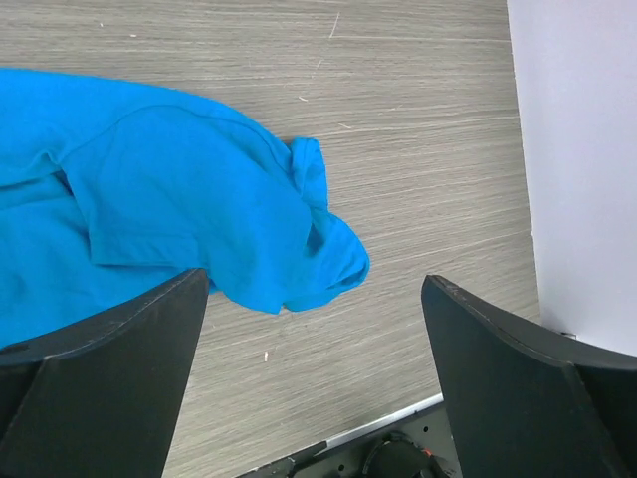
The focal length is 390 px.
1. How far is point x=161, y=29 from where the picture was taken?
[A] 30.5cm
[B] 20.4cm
A
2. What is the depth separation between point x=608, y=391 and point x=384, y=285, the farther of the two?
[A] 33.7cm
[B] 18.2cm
A
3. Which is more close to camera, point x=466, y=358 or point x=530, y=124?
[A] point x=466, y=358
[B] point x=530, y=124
A
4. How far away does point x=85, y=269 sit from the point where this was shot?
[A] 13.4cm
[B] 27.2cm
B
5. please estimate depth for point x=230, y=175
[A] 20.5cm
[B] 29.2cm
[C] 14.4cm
B
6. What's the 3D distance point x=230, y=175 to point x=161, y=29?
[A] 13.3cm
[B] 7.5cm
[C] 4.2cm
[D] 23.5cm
A
